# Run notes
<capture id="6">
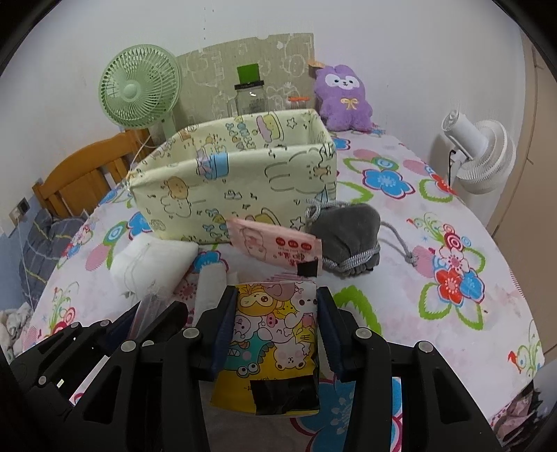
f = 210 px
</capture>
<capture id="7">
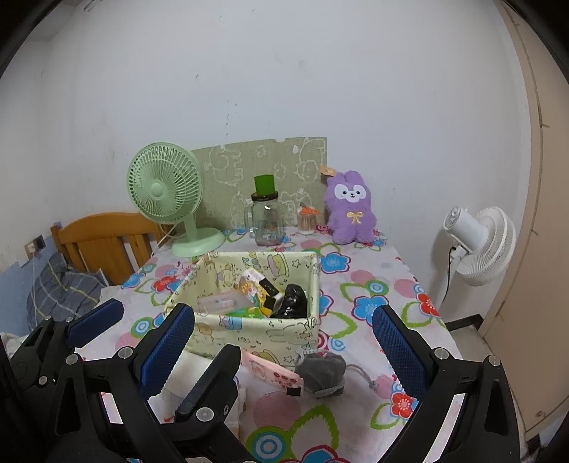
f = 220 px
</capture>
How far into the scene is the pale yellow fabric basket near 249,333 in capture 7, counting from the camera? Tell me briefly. Depth: 23.5 cm.
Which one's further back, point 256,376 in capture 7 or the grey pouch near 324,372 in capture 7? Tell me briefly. Point 256,376 in capture 7 sits farther back.
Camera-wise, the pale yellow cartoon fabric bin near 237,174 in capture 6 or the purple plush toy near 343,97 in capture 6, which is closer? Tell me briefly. The pale yellow cartoon fabric bin is nearer the lens.
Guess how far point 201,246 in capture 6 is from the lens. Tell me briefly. It's about 22.5 cm away.
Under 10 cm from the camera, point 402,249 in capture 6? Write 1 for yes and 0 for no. 0
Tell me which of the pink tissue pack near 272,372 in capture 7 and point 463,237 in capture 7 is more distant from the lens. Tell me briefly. Point 463,237 in capture 7 is the farther one.
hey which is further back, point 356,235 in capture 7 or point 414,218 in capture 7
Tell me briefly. I think point 414,218 in capture 7.
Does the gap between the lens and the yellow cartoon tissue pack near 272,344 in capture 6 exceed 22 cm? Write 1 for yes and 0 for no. 0
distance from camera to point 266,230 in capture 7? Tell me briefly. Estimated at 56.7 cm.
